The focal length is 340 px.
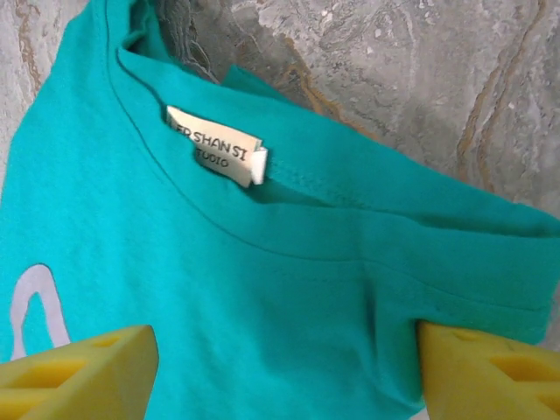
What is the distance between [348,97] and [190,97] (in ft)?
0.199

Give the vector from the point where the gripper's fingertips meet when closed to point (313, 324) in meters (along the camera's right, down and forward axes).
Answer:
(0.009, -0.001, 0.010)

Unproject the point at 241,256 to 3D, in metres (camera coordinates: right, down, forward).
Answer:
(-0.013, 0.015, 0.110)

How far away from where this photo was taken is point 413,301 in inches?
3.62

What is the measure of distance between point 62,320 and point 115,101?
94 mm

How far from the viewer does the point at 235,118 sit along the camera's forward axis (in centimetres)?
10.9

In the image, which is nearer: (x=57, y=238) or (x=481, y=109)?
(x=481, y=109)

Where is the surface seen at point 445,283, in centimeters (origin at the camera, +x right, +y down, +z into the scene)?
(4.3, 1.9, 8.9)

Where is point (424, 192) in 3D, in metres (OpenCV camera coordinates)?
(0.040, -0.005, 0.096)

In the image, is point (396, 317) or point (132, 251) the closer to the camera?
point (396, 317)

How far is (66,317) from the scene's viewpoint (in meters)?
0.142

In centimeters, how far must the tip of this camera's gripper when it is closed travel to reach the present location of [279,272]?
2.1

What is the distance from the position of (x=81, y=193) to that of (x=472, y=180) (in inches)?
5.98

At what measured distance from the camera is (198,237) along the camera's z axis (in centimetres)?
11.7

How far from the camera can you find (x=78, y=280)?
141 millimetres

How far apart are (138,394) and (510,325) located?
9.4 centimetres

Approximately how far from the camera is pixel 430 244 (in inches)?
3.59

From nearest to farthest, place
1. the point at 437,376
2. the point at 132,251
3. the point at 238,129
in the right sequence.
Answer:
the point at 437,376, the point at 238,129, the point at 132,251

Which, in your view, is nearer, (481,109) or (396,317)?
(396,317)

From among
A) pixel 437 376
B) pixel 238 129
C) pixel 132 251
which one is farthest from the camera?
pixel 132 251

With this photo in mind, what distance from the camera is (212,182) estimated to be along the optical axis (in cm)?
11.1

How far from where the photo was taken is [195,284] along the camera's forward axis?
117mm

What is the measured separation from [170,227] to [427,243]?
0.085 m

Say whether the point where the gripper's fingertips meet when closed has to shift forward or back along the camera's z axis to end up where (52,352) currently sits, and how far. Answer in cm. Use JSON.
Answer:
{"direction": "back", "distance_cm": 1.8}

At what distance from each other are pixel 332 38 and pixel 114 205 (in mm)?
109

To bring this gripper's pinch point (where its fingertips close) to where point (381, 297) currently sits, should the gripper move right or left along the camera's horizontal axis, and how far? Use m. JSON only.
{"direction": "right", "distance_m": 0.027}

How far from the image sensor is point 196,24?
15.7 cm
